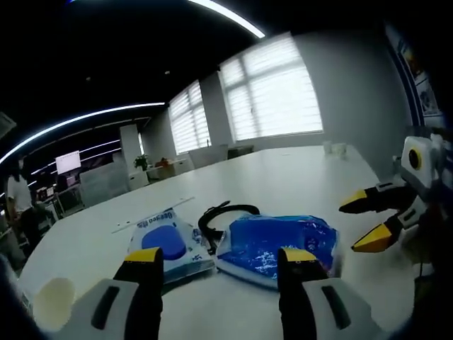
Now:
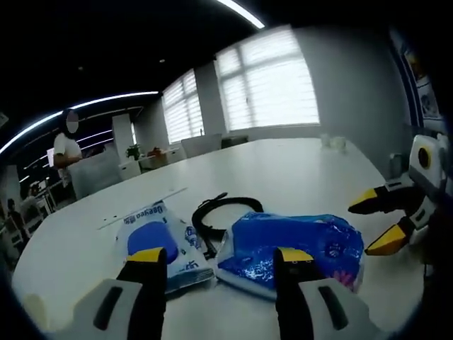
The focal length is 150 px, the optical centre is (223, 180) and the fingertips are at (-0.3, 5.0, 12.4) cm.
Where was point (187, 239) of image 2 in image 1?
[193, 238]
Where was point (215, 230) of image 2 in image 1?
[217, 231]
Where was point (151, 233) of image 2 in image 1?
[163, 235]
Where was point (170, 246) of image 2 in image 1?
[179, 244]
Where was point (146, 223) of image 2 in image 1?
[158, 227]
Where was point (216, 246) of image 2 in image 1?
[218, 243]
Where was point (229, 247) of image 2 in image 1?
[227, 243]
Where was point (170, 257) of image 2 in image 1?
[178, 254]
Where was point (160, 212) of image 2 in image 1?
[170, 218]
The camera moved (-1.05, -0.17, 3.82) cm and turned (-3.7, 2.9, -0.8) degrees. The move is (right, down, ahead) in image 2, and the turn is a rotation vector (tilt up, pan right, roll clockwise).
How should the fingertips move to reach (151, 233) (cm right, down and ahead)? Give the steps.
In image 1: (163, 235)
Lens distortion: too large to triangulate
Depth by eye: about 20.8 cm
Right of the camera: about -11.4 cm
Down from the camera: about 8.4 cm
Offset = (right, down, depth) - fingertips = (-11.4, 8.4, 20.8) - (-0.3, 5.0, 12.4) = (-11.1, 3.4, 8.4) cm
Would closing now pinch that exact spot? no
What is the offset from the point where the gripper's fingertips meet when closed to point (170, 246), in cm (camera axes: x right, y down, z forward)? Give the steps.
In image 1: (179, 244)
Lens distortion: noticeable, but triangulation still works here
With the camera's turn undone = (179, 244) rotated by (3.7, -2.9, 0.8) degrees = (171, 233)
Parallax in y = 233 - 246 = -13 px
Pixels from centre = 233 - 180 = 53 px
Depth = (focal length * move down - pixels from centre * move ahead) / parallax = (150 * (-0.17) - 53 * 3.82) / (-13) = (-25.5 - 202.46) / (-13) = -227.96 / (-13) = 17.5 cm
Right of the camera: about -7.0 cm
Down from the camera: about 8.7 cm
Offset = (right, down, depth) - fingertips = (-7.0, 8.7, 17.5) - (-0.3, 5.0, 12.4) = (-6.7, 3.7, 5.1) cm
Would closing now pinch that exact spot? no
